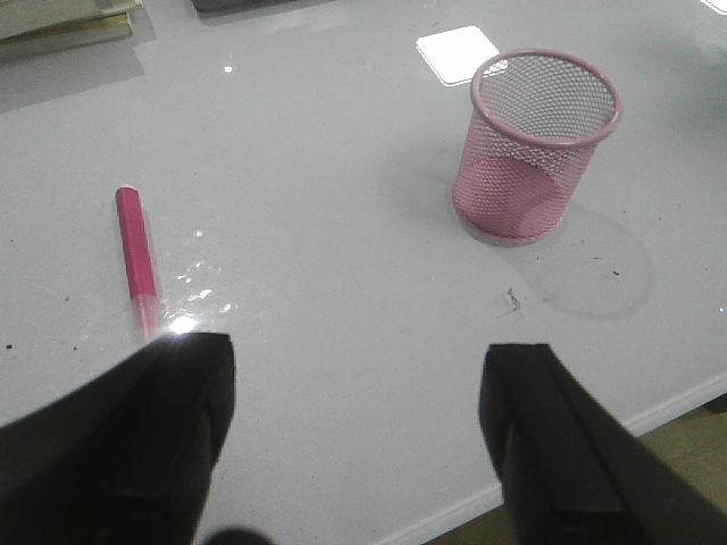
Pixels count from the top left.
Q1. please estimate depth for the spot at pixel x=344, y=248
I need it in mm.
A1. About 387 millimeters

Q2. So how much further back is the spot at pixel x=134, y=40 than the spot at pixel x=106, y=199, then in mm?
A2. About 108 millimeters

Q3. Which one is more distant from the lens: the spot at pixel x=670, y=488 or the spot at pixel x=147, y=294?
A3. The spot at pixel x=147, y=294

Q4. what is distance between the spot at pixel x=328, y=84 and the spot at pixel x=147, y=294
I need it in mm.
A4. About 243 millimeters

Q5. distance camera the spot at pixel x=328, y=84
I need it in mm.
A5. About 488 millimeters

Q6. Say the depth of the spot at pixel x=636, y=170. I need it in mm.
A6. About 434 millimeters

Q7. Taking depth into account, what's the distance between the spot at pixel x=670, y=488 and the spot at pixel x=636, y=170 in mm?
A7. About 410 millimeters

